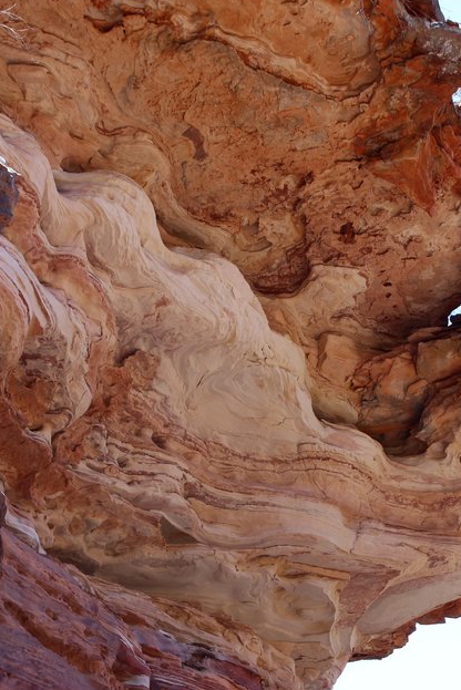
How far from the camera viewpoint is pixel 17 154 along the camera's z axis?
868 cm

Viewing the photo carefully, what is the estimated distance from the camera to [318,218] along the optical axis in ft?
38.1

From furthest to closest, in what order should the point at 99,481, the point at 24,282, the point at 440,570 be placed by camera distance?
the point at 440,570 > the point at 99,481 > the point at 24,282

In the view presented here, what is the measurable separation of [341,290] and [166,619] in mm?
3923

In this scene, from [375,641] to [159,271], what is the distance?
6.21 m

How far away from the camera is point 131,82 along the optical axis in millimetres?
10534

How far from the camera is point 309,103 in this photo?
421 inches

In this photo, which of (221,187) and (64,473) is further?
(221,187)

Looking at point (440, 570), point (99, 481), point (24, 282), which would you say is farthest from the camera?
point (440, 570)

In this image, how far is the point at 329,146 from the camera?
36.2ft

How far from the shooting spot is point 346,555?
11.8 m

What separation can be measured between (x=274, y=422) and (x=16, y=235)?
155 inches

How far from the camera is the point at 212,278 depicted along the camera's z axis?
10.6 m

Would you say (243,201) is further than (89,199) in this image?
Yes

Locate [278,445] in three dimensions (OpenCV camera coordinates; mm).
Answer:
(490, 1024, 11487)

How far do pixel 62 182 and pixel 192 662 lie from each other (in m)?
4.31

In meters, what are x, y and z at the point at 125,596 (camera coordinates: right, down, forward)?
(-0.96, 2.30, 10.29)

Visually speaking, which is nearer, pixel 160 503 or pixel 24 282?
pixel 24 282

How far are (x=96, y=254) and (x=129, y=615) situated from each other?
3.13 metres

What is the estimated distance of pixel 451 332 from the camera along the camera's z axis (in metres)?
12.4

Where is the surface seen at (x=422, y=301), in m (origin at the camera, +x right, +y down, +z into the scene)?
(2.12, -0.47, 12.51)

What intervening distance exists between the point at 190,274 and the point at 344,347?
274 cm

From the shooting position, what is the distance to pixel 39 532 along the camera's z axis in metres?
9.72
